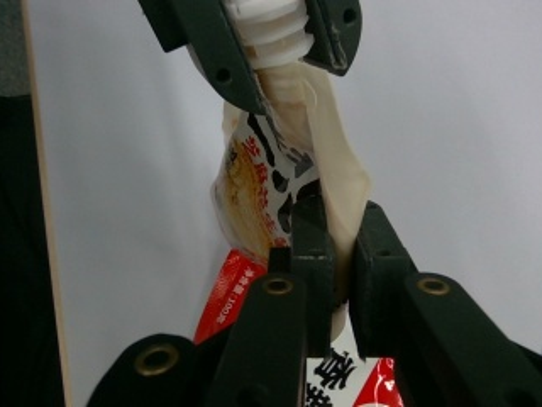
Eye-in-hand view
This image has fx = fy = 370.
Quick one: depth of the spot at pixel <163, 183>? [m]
0.263
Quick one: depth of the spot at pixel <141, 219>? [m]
0.256
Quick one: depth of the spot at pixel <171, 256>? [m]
0.250
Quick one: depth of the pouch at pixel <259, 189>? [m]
0.139
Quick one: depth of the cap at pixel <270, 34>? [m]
0.067
